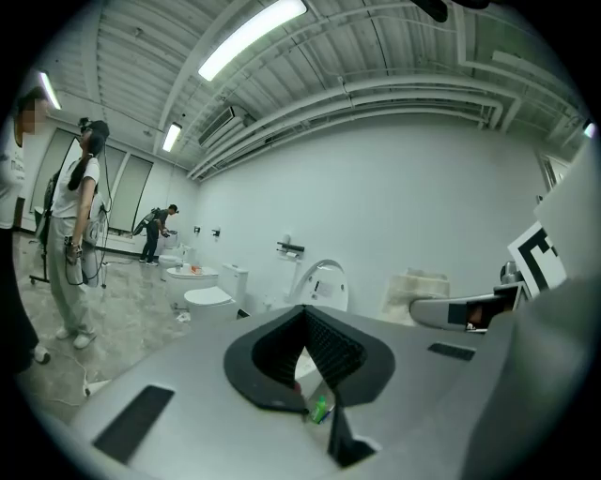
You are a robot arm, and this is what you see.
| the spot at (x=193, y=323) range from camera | 102.4 centimetres |
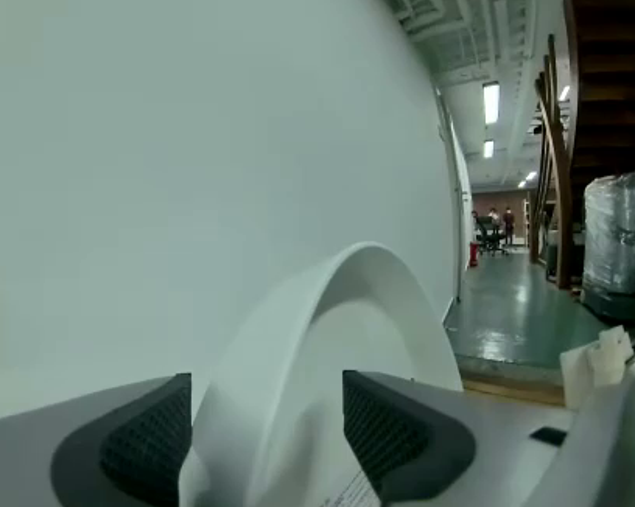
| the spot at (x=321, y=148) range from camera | 28.6 centimetres |
